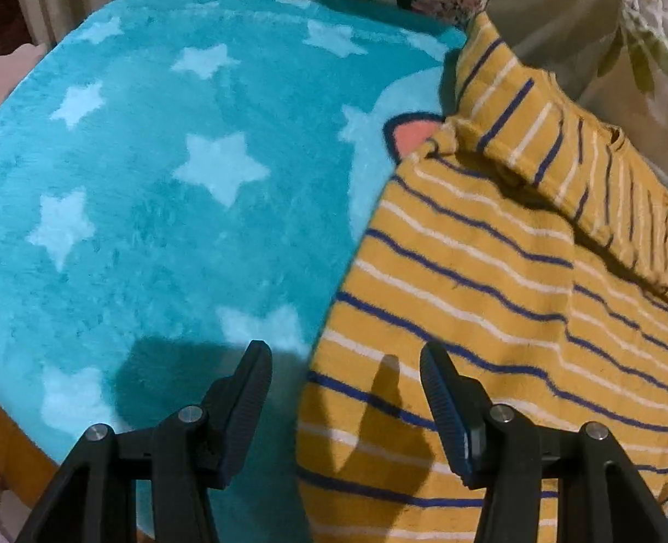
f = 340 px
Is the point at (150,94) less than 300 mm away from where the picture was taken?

Yes

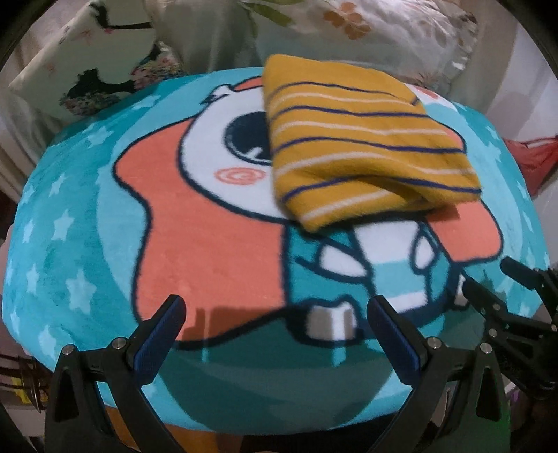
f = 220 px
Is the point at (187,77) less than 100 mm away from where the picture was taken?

No

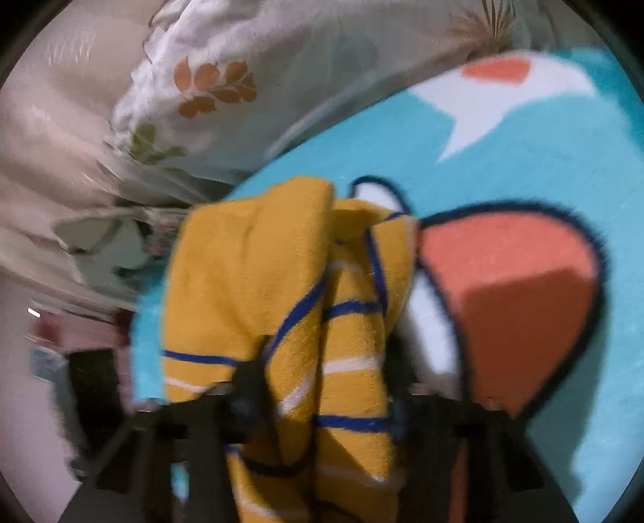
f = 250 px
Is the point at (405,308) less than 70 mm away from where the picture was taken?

No

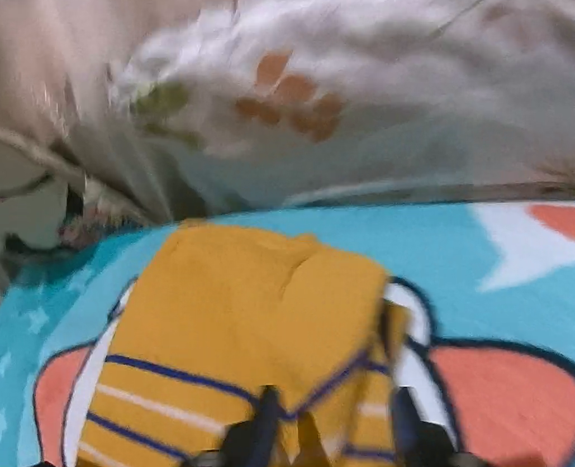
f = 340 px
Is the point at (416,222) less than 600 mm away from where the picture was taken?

Yes

